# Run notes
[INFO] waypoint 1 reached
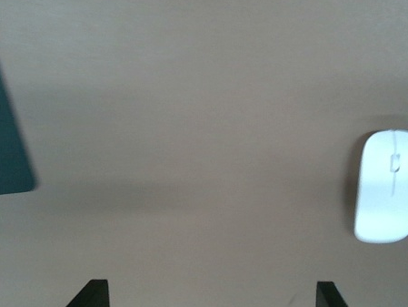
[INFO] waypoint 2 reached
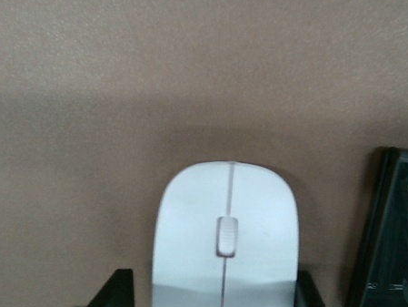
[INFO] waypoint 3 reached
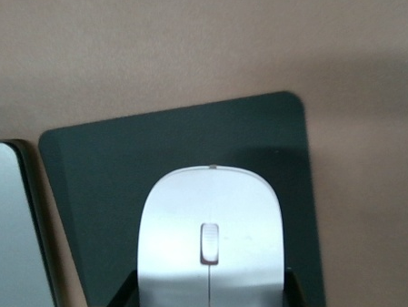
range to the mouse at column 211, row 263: 13.0 centimetres
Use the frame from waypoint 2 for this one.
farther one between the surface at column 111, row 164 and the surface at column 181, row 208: the surface at column 111, row 164
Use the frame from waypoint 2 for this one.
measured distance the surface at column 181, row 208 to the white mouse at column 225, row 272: 2.9 centimetres
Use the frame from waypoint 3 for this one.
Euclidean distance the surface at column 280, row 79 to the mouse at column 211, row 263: 11.0 centimetres
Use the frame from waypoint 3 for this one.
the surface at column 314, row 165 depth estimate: 19.9 centimetres
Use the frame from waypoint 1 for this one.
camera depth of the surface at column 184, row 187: 35.3 centimetres
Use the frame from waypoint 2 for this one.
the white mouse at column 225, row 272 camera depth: 12.8 centimetres
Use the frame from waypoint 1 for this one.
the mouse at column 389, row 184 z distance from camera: 30.1 centimetres
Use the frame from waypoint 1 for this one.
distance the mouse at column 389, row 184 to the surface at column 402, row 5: 15.3 centimetres
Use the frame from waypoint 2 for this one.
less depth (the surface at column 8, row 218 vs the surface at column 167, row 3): the surface at column 167, row 3
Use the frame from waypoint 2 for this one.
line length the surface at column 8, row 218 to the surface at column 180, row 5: 12.0 centimetres
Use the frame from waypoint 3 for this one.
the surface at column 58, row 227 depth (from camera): 24.0 centimetres
